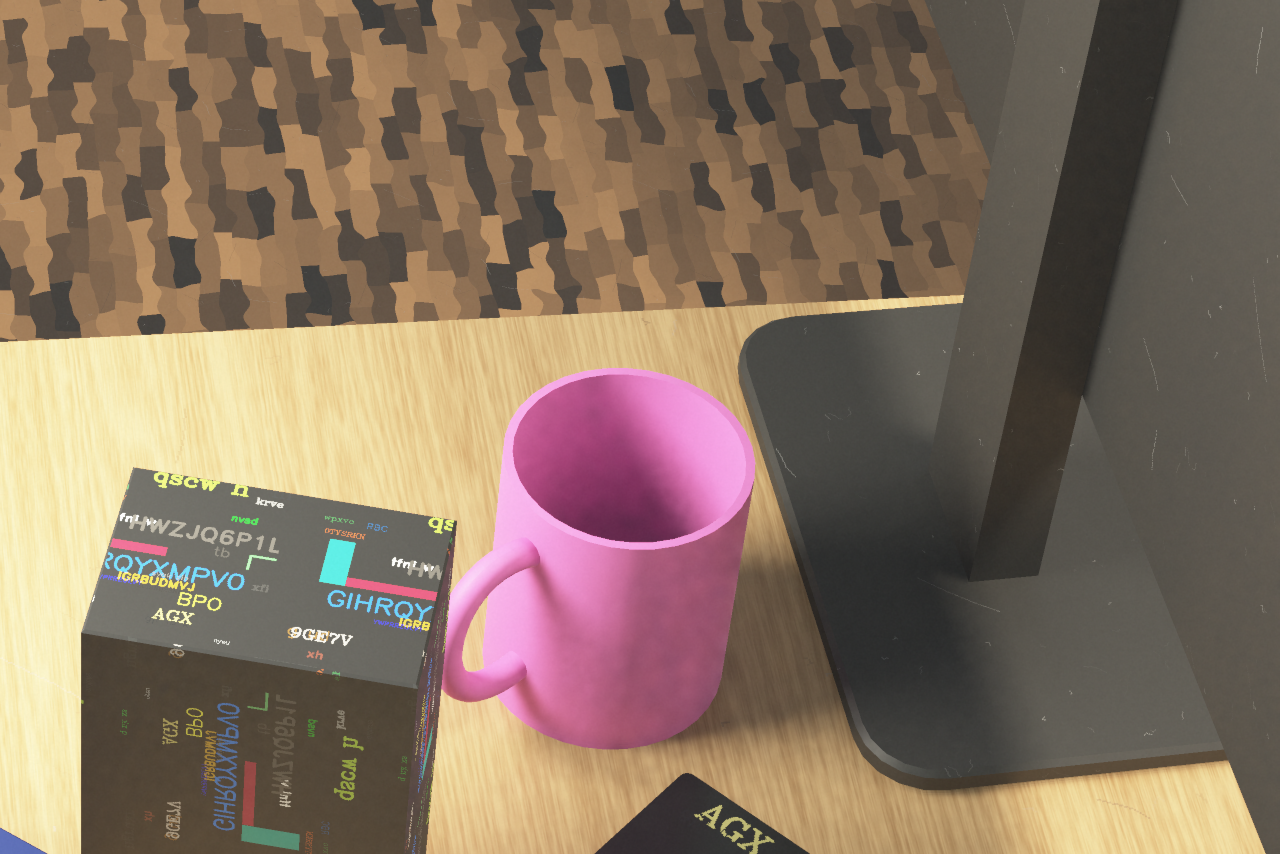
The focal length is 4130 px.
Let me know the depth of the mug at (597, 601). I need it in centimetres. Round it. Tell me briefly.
131 centimeters or so.
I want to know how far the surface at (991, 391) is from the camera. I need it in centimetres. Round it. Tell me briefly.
Maybe 138 centimeters.
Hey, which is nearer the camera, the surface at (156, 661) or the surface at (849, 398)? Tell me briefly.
The surface at (156, 661) is closest.
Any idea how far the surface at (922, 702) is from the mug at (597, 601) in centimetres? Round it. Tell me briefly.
About 13 centimeters, straight-line.
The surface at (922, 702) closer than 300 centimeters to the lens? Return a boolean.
true
